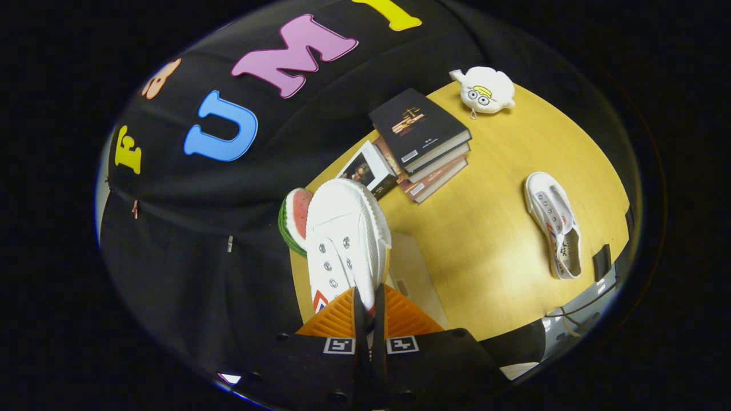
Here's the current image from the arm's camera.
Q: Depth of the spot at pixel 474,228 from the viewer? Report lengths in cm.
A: Somewhere near 36.6 cm.
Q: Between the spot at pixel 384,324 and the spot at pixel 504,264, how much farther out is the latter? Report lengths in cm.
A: 21.7 cm, approximately.
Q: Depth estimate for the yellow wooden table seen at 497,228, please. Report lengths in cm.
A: Close to 33.1 cm.
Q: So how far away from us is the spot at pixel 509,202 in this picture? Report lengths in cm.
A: I'd estimate 32.3 cm.
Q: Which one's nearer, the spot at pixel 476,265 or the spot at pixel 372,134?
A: The nearer one is the spot at pixel 476,265.
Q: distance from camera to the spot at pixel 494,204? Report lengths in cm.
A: That's 34.6 cm.
